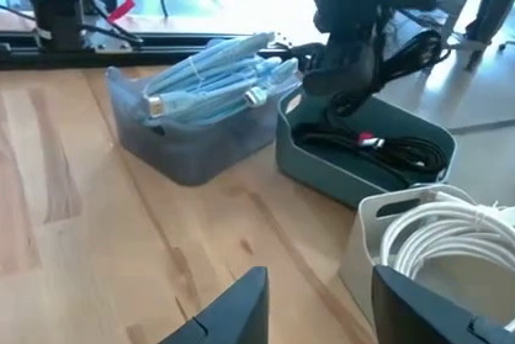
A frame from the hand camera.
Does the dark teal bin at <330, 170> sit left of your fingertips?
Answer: nope
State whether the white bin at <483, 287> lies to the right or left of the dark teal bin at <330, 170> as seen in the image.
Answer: right
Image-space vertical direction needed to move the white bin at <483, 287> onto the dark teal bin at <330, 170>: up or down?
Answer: up
